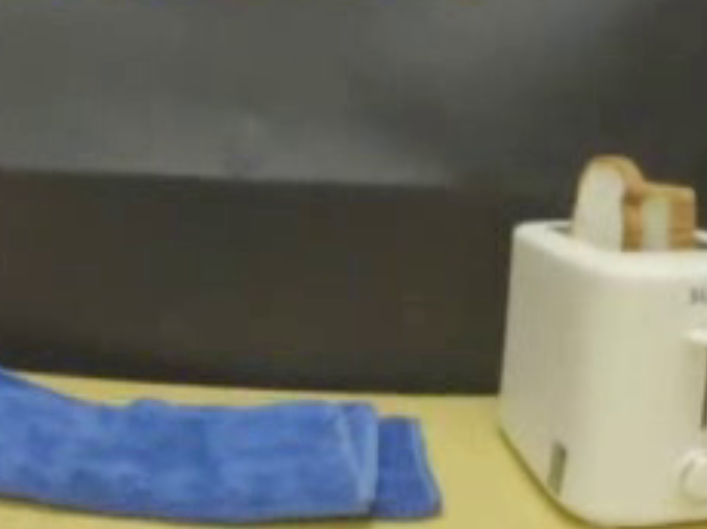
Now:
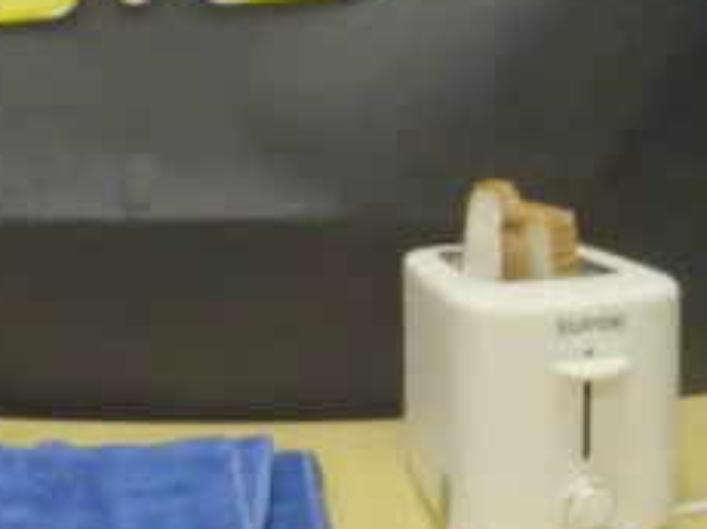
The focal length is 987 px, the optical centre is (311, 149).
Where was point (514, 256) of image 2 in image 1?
[633, 230]
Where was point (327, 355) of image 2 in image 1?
[426, 325]
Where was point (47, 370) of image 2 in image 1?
[135, 330]
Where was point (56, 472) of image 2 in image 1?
[160, 429]
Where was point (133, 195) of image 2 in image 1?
[240, 156]
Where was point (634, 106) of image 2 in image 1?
out of view
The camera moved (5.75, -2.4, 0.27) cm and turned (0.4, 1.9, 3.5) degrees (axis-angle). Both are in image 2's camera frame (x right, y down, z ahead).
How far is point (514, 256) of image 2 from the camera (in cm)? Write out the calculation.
In image 1: (633, 230)
Lens distortion: too large to triangulate
Estimated depth: about 57.6 cm
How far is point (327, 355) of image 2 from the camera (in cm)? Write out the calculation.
In image 1: (426, 325)
Lens distortion: too large to triangulate
Estimated depth: about 74.2 cm
